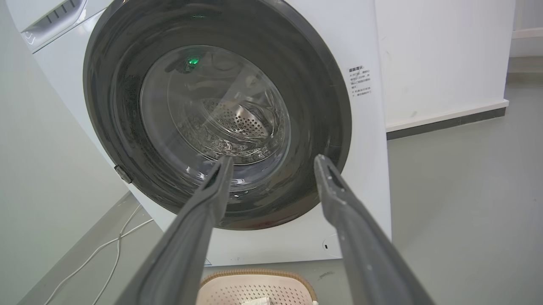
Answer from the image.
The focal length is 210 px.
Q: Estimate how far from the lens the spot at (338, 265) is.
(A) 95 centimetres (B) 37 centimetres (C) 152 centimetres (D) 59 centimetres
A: D
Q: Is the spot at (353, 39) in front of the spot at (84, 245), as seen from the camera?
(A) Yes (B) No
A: A
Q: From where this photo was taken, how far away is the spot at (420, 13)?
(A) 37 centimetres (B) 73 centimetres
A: B
